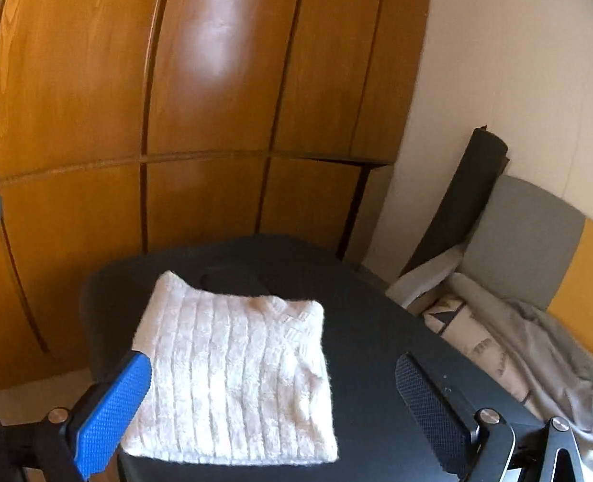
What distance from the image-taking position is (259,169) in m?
0.879

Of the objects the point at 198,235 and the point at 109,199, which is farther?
the point at 198,235

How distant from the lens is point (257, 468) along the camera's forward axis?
288mm

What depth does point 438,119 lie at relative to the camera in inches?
44.85

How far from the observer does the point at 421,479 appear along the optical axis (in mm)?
286

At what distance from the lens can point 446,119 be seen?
110.8 cm

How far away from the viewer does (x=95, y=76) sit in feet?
1.555

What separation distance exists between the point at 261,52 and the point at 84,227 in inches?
25.80

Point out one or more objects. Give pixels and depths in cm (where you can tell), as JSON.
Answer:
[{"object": "white knitted sweater", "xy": [233, 379]}, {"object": "dark roll", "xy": [460, 197], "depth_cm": 101.9}]

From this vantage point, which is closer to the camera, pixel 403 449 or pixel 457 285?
pixel 403 449

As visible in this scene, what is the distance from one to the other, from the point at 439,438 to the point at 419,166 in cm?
136.3

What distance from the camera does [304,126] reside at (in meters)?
0.915

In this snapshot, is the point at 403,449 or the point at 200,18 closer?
the point at 403,449

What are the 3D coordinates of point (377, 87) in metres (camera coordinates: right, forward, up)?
(0.327, 1.036, 0.608)

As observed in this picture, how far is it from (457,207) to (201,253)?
0.930 m

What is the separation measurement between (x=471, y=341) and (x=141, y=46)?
1116 millimetres

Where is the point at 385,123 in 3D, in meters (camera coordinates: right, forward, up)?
(0.384, 1.163, 0.504)

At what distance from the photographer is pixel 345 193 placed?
3.857 feet
